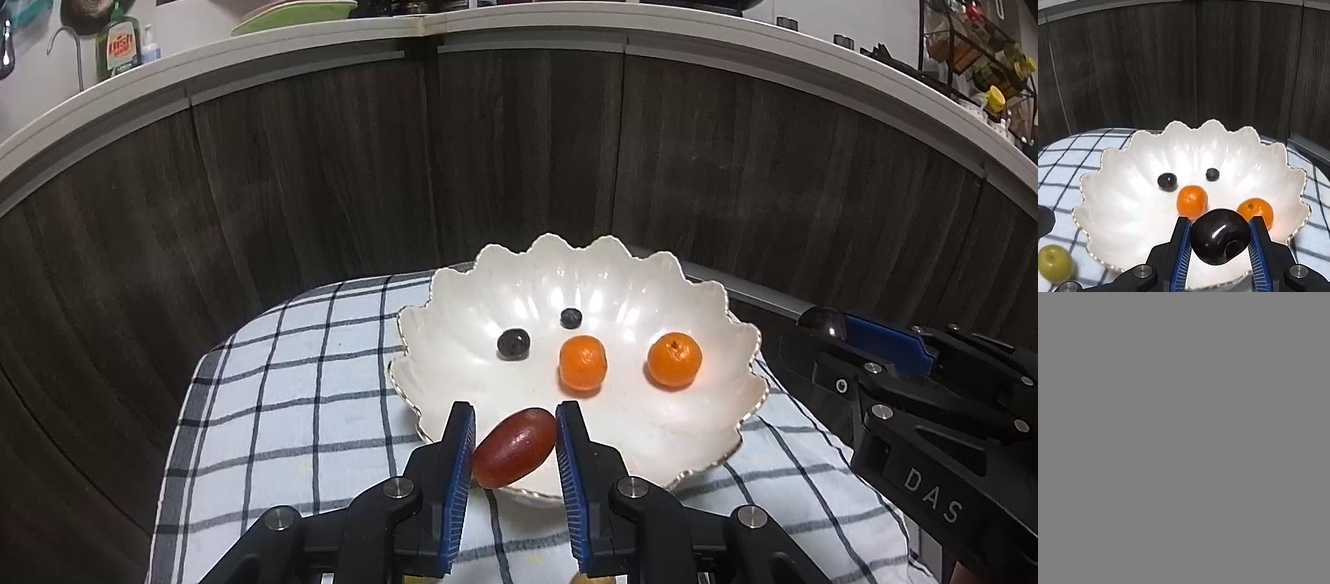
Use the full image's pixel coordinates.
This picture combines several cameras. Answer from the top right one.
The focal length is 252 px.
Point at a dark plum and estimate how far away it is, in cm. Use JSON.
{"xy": [1220, 236], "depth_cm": 10.5}
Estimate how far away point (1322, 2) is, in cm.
40.4
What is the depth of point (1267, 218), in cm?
28.1
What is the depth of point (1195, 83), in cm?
83.6
